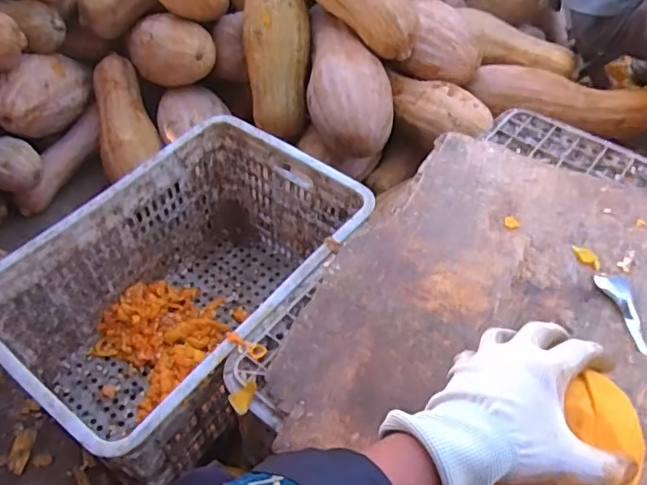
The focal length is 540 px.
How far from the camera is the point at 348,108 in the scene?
37.50 inches

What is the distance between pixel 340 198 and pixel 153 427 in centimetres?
45.1

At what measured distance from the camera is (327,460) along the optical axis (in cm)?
30.3

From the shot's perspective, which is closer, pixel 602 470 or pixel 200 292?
pixel 602 470

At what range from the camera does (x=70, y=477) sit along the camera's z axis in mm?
800

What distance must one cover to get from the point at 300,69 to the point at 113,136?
1.314 feet

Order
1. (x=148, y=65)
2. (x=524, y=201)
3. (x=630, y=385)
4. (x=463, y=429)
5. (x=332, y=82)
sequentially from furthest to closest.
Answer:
(x=148, y=65), (x=332, y=82), (x=524, y=201), (x=630, y=385), (x=463, y=429)

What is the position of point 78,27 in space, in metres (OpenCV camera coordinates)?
(-0.506, -0.440, 1.099)

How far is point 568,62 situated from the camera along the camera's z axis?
117.6cm

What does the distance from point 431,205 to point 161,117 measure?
25.60 inches

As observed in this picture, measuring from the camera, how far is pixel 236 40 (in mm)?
1117

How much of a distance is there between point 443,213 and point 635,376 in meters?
0.303

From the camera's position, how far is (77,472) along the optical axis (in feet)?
2.635

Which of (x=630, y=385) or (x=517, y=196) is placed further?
(x=517, y=196)

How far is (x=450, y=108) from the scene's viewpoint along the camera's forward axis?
40.33 inches

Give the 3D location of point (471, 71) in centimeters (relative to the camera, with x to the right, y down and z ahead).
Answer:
(28.7, -33.4, 109.6)

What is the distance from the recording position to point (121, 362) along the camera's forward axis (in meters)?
0.904

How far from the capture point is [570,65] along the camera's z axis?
1172 millimetres

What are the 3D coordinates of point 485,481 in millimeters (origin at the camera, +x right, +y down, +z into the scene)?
(93, 138, 312)

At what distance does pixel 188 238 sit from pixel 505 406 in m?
0.784

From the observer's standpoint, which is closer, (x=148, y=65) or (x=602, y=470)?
(x=602, y=470)

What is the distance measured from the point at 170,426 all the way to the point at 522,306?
456 mm

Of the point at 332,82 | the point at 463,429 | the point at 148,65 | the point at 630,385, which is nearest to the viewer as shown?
the point at 463,429
